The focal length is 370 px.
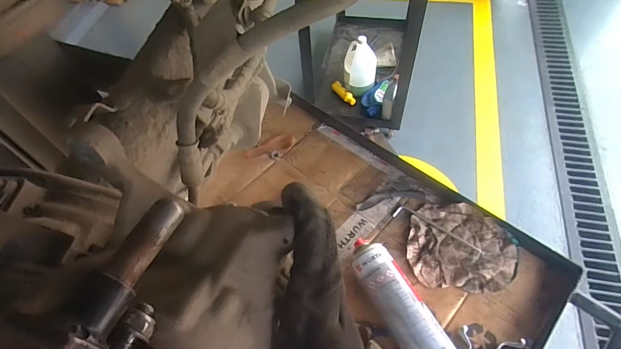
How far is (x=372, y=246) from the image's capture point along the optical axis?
0.594 metres

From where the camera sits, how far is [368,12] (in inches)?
80.48

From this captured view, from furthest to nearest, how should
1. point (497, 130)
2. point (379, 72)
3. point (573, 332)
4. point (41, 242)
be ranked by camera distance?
point (379, 72) → point (497, 130) → point (573, 332) → point (41, 242)

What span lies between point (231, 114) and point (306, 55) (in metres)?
1.254

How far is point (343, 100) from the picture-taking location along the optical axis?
1.846 m

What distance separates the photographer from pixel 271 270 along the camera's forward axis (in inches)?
7.21

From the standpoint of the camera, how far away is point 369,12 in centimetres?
204.6

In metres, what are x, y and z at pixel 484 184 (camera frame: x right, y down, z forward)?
(0.791, 0.045, 1.680)

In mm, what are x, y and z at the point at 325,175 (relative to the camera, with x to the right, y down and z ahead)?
(30, 3, 745)

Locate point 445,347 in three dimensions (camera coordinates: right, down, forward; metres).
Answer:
(0.184, 0.235, 0.500)

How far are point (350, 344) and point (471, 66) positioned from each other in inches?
81.52

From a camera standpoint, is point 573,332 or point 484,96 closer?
point 573,332

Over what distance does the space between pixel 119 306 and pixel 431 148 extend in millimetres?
1768

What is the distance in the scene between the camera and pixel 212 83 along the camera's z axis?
0.185 metres

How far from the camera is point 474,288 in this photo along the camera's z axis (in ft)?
1.939

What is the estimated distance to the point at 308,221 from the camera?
170 millimetres

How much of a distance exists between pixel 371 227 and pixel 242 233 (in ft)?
1.707

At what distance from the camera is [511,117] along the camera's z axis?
1.793 m

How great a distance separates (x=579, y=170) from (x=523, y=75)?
1.939 feet

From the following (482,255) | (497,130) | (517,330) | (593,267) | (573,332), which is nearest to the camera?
(517,330)

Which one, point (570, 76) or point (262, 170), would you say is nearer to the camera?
point (262, 170)

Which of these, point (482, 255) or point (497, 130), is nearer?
point (482, 255)

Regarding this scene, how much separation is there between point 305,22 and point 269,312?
5.39 inches
